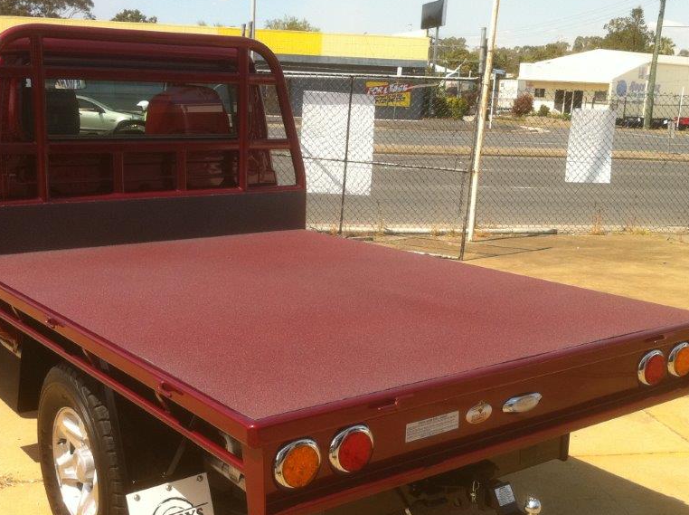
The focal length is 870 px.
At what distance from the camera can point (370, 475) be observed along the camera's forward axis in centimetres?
251

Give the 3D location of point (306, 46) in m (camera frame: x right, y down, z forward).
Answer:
(-2.12, -11.50, 48.15)

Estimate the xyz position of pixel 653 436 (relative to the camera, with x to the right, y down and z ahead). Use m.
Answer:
(1.78, 1.03, 5.10)

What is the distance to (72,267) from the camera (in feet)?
13.3

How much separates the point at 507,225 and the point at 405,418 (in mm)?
10459

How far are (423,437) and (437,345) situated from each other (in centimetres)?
44

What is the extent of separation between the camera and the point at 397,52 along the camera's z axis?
162 feet

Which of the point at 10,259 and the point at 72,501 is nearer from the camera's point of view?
the point at 72,501

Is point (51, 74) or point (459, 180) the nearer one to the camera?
point (51, 74)

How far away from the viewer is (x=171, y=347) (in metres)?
2.80

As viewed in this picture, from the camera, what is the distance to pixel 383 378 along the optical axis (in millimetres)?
2577

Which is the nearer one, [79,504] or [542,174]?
[79,504]

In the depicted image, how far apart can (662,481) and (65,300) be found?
3.12 metres

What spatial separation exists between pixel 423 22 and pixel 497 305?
183ft

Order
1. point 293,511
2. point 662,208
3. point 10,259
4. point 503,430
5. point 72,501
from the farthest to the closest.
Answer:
1. point 662,208
2. point 10,259
3. point 72,501
4. point 503,430
5. point 293,511

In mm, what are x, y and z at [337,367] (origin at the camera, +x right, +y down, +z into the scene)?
(-21, 339, 2676)

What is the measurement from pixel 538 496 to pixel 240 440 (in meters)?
2.53

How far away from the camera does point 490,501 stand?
10.1 ft

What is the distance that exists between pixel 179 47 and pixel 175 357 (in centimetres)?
282

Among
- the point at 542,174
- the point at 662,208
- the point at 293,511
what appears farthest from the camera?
the point at 542,174

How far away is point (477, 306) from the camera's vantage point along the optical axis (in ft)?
11.6

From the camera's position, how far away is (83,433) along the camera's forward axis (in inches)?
125

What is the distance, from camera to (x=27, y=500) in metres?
3.99
